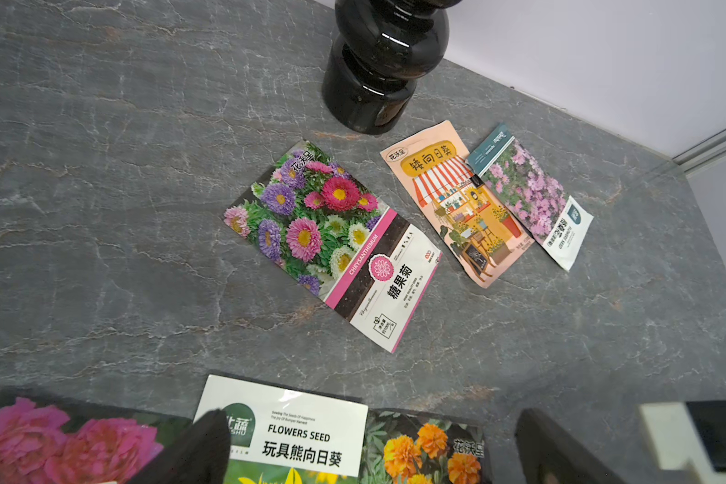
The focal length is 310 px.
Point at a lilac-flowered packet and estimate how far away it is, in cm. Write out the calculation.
Position in the image: (544, 208)
Edges: (482, 143), (580, 245)
Size in pixels = √((580 − 482)² + (245 − 143)²) = 141 px
Real size ≈ 17.1 cm
Distance from the camera = focal length × real size / size in pixels = 310 × 17.1 / 141 = 37.6 cm
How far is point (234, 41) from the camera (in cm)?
31.5
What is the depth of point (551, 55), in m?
0.449
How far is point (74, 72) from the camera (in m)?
0.246
